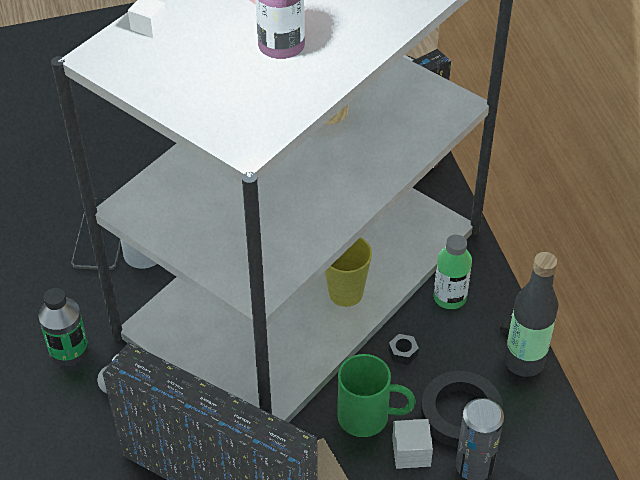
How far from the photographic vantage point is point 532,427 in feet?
5.707

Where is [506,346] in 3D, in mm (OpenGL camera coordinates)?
(274, -156, -1798)

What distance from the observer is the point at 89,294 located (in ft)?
6.230

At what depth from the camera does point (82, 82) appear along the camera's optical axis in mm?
1426

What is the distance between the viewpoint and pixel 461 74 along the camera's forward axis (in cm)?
258.3

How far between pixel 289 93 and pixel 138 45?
0.199 m

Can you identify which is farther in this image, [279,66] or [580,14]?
[580,14]

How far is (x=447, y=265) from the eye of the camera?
1.809m

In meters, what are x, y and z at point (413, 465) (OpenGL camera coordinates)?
(0.129, -0.311, -1.693)

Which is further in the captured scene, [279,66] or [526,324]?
[526,324]

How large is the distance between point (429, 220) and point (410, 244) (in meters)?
0.060

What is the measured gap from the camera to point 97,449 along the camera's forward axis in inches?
67.68

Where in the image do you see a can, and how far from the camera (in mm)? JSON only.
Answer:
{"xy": [479, 439], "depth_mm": 1597}

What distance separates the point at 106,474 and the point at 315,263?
16.90 inches

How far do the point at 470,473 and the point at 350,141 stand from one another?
486 millimetres

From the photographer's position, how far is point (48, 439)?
5.676 feet

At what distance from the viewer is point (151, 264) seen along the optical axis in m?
1.931

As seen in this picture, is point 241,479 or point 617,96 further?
point 617,96

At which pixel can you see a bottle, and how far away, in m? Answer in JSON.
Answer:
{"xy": [63, 328], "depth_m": 1.743}
